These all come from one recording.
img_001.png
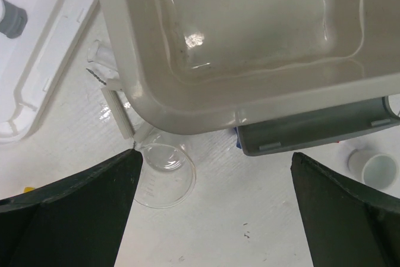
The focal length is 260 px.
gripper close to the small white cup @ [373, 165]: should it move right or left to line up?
Right

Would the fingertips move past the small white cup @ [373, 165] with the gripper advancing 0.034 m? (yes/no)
No

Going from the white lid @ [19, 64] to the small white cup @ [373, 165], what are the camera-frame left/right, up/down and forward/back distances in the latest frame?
0.363 m to the right, 0.103 m down and 0.065 m forward

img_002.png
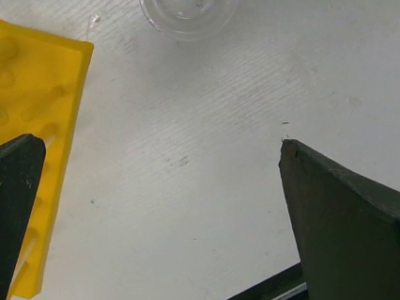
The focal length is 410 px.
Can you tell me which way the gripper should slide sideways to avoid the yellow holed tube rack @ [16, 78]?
Right

